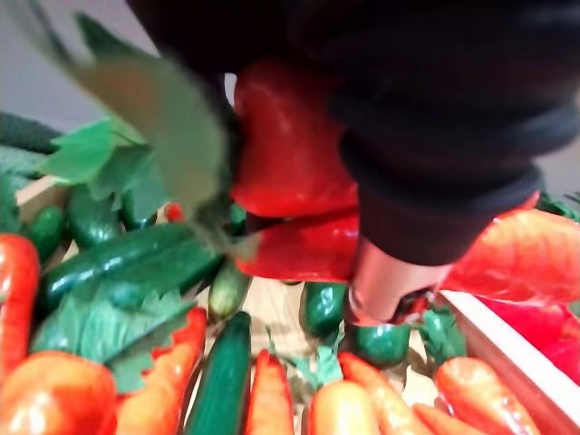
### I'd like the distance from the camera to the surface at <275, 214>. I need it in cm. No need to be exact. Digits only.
9

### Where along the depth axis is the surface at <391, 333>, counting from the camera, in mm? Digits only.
216

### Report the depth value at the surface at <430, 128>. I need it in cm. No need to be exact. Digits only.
5

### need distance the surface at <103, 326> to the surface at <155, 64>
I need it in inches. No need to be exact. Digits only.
5

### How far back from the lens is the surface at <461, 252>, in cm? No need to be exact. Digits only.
7

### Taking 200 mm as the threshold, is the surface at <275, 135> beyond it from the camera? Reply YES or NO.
NO

